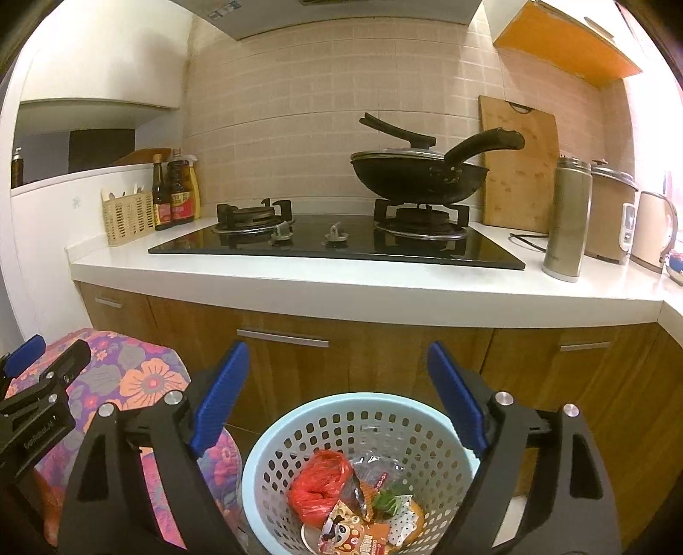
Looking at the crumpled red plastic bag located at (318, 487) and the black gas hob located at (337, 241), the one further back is the black gas hob.
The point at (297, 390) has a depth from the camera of 16.3 inches.
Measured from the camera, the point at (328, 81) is 27.8 inches away.
